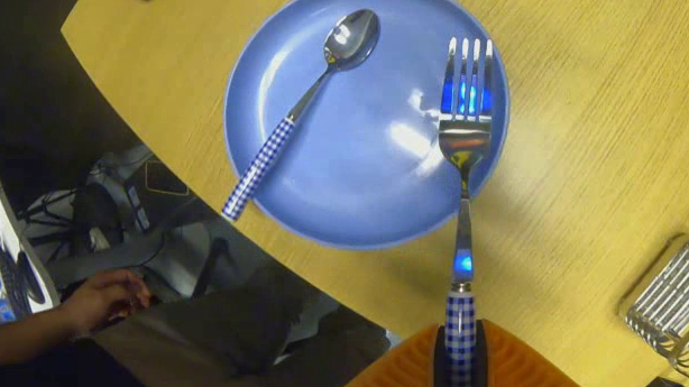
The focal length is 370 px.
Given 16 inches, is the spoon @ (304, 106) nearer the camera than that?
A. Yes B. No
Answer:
A.
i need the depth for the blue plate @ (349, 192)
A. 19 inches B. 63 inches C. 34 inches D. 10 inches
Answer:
D.
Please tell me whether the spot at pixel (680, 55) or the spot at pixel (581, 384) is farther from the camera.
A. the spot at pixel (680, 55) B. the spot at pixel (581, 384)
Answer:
B.
